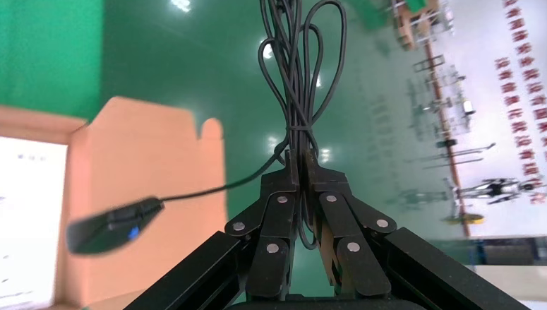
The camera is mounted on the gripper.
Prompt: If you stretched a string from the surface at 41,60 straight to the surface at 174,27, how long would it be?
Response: 27.1 centimeters.

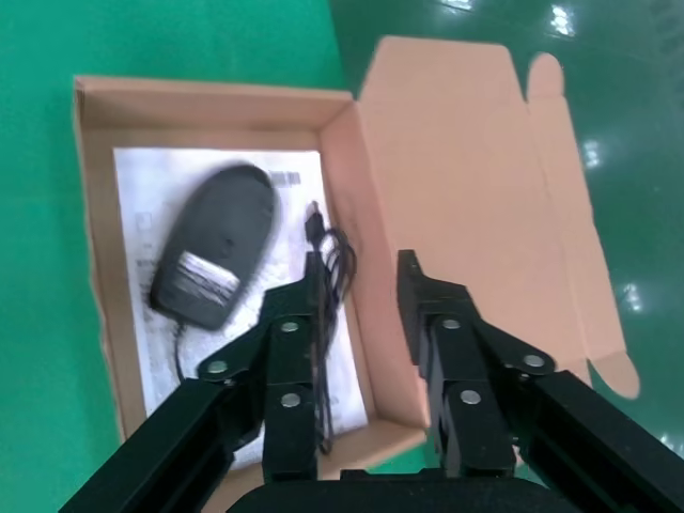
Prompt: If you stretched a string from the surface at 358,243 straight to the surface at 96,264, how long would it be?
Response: 17.5 centimeters.

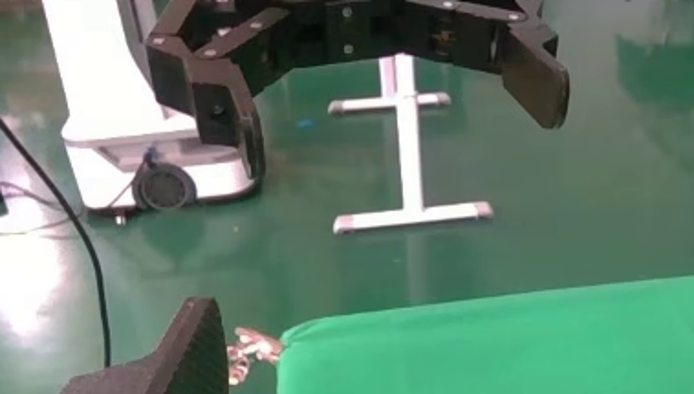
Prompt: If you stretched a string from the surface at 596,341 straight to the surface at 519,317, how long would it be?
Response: 9.4 centimeters.

